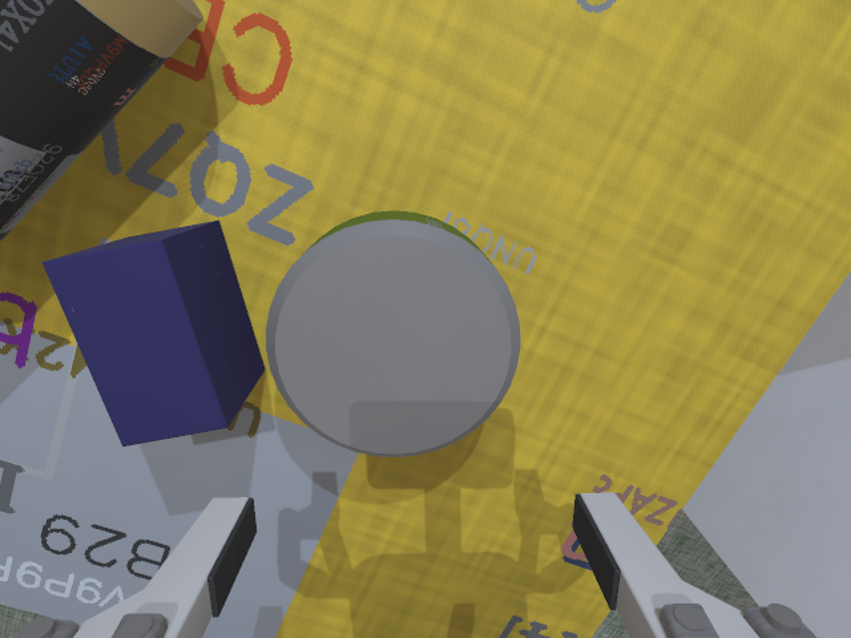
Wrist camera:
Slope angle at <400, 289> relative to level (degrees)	0 degrees
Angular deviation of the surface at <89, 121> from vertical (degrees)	4 degrees
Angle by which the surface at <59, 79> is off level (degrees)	55 degrees
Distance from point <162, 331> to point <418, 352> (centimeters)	7.7 cm
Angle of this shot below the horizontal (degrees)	71 degrees
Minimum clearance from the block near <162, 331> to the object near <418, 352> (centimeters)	1.3 cm
